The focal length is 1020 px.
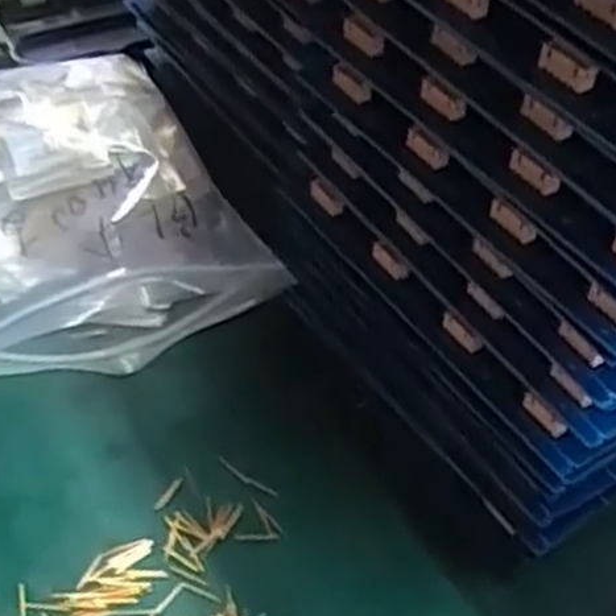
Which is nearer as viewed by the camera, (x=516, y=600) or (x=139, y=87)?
(x=516, y=600)

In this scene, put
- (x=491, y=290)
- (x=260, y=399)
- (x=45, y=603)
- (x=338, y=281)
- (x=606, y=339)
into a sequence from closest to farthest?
(x=606, y=339), (x=491, y=290), (x=45, y=603), (x=338, y=281), (x=260, y=399)

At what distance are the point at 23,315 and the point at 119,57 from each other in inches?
8.80

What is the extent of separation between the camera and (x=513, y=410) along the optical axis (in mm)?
336

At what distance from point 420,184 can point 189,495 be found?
15.6 centimetres

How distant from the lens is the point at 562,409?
0.322 meters

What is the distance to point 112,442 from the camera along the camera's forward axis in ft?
1.377

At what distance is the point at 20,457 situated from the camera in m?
0.418

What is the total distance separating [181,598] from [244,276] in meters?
0.143

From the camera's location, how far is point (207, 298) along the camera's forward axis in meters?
0.443

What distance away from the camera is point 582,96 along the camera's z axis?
0.864 feet

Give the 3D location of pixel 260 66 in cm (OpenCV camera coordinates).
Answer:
(-2.2, -11.2, 46.7)

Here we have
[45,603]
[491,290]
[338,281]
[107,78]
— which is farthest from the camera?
[107,78]

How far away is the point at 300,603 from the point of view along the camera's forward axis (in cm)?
37.8

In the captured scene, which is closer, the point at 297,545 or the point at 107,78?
the point at 297,545

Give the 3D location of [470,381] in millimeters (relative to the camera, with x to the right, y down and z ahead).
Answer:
(57, 26, 356)

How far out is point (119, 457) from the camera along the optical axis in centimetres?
41.6

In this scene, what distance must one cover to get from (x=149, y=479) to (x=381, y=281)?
12.2 cm

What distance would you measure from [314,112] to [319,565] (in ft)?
0.565

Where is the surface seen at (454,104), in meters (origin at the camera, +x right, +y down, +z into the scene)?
(0.045, -0.063, 0.312)

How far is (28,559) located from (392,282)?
0.170 meters

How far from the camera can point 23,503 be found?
1.320 feet
